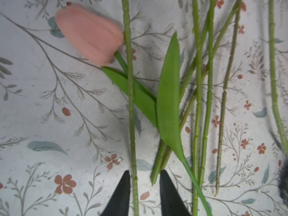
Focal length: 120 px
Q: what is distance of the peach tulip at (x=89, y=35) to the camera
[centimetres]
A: 8.8 centimetres or so.
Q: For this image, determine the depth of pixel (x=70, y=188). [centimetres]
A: The camera is 11.6 centimetres from pixel (x=70, y=188).
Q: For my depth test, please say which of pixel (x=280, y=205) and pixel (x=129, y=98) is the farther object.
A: Pixel (x=280, y=205), it's more distant.
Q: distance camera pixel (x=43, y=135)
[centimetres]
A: Approximately 10.8 centimetres.
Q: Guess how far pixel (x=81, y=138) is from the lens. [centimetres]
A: Maybe 11.5 centimetres.
